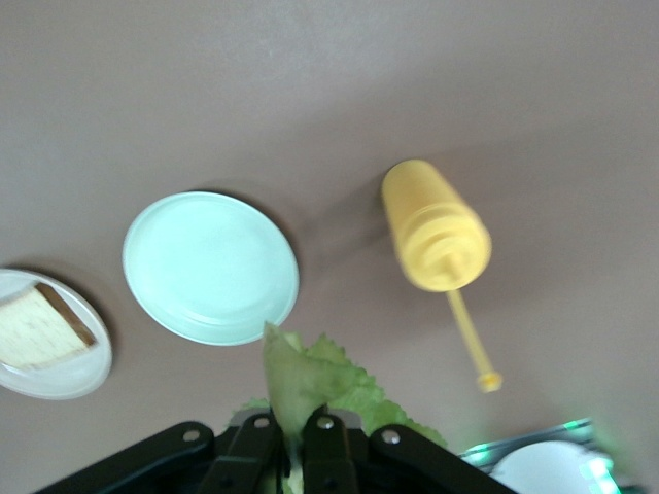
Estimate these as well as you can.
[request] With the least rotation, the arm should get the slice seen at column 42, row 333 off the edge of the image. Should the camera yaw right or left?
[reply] right
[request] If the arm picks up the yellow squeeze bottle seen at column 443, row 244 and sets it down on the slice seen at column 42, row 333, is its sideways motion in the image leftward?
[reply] yes
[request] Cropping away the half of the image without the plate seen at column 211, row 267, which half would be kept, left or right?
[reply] left
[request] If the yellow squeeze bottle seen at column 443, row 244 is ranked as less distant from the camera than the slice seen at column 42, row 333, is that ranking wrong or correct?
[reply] correct
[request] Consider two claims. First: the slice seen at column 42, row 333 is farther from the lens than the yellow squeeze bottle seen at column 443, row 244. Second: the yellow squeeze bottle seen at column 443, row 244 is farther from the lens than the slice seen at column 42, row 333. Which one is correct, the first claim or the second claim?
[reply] the first claim
